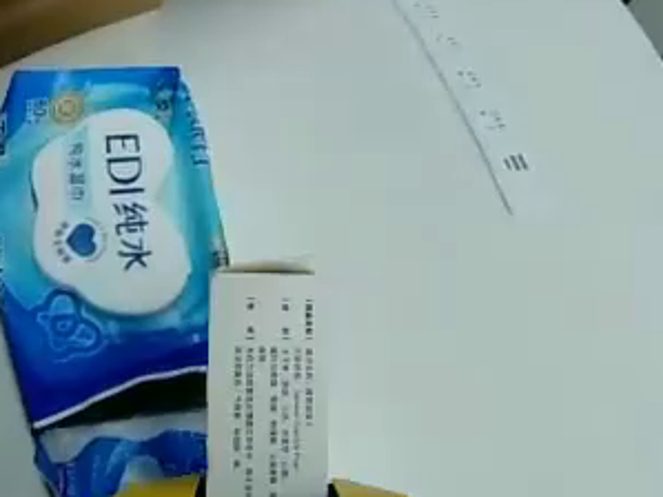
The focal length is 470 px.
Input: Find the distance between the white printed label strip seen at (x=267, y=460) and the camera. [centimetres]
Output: Approximately 9.3 centimetres.
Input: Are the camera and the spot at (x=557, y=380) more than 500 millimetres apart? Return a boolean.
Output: False
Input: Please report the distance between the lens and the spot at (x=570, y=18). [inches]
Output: 21.1 inches from the camera.
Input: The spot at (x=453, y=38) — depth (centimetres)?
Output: 40.0 centimetres.
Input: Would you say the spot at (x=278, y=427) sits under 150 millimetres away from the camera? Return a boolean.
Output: True
